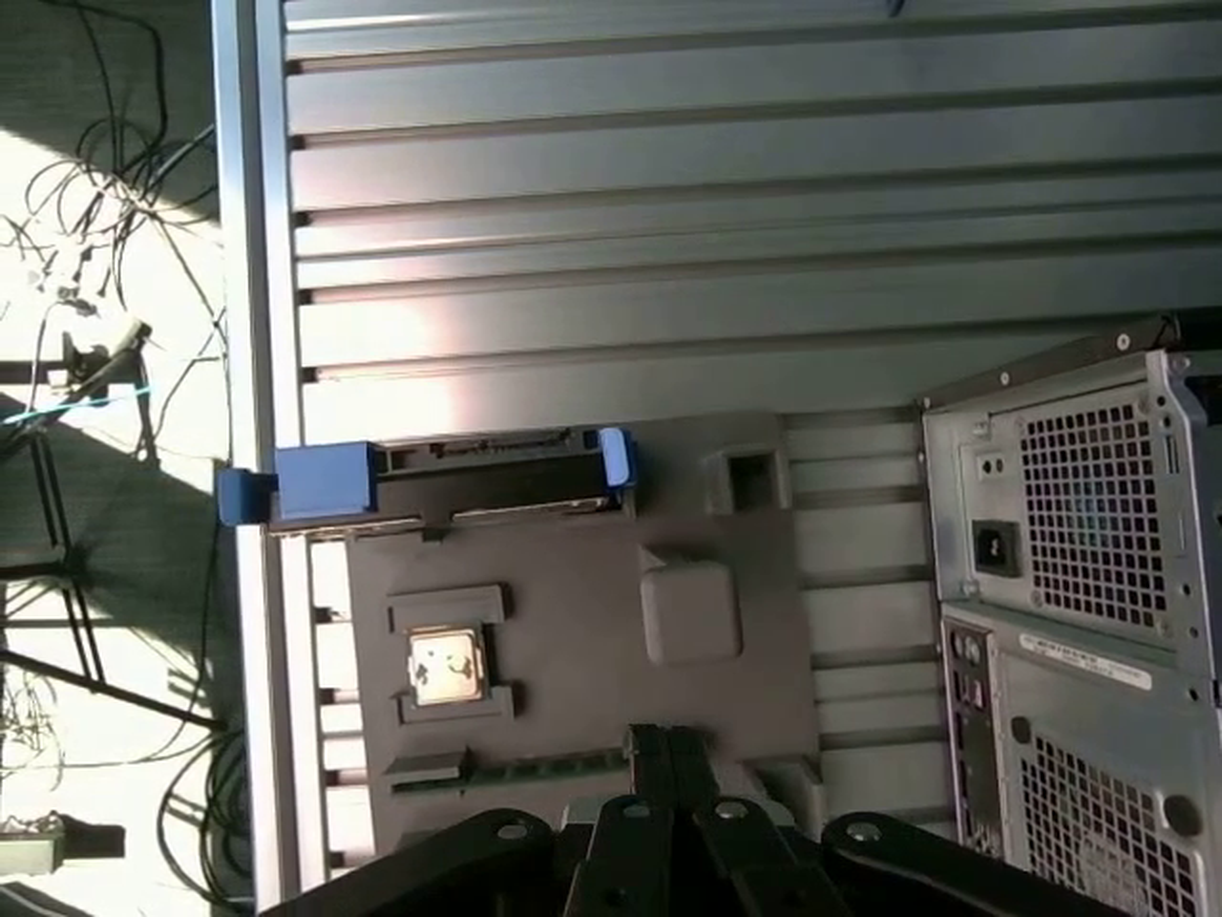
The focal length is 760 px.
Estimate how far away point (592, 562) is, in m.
0.368
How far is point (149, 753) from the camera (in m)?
1.183
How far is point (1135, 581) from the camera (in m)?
0.252
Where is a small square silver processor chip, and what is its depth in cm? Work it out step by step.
Location: (443, 654)
Edges: (408, 669), (484, 662)
Apparent span = √((484 − 408)² + (669 − 662)²) = 76 px
Actual span ≈ 3.5 cm
Distance from the camera = focal length × actual span / apparent span = 760 × 3.5 / 76 = 35.0 cm
